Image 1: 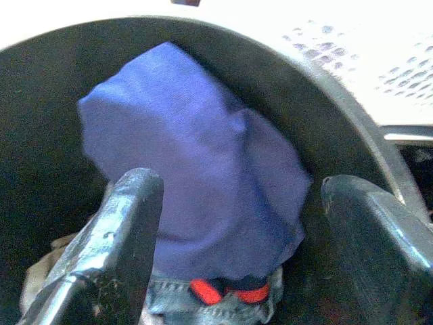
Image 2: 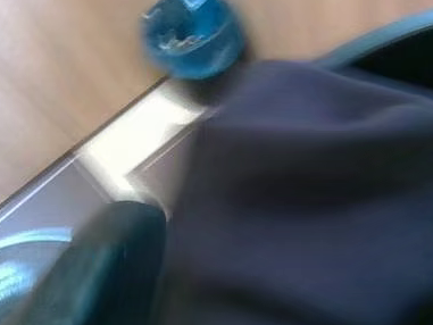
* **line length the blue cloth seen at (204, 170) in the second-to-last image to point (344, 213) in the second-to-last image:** 78 mm
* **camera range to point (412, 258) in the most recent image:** 104 mm
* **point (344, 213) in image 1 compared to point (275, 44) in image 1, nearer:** point (344, 213) in image 1
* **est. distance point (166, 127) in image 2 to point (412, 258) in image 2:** 924 mm
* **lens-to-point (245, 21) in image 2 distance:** 957 mm
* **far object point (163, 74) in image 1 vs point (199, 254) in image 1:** point (199, 254) in image 1
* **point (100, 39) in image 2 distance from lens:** 929 mm
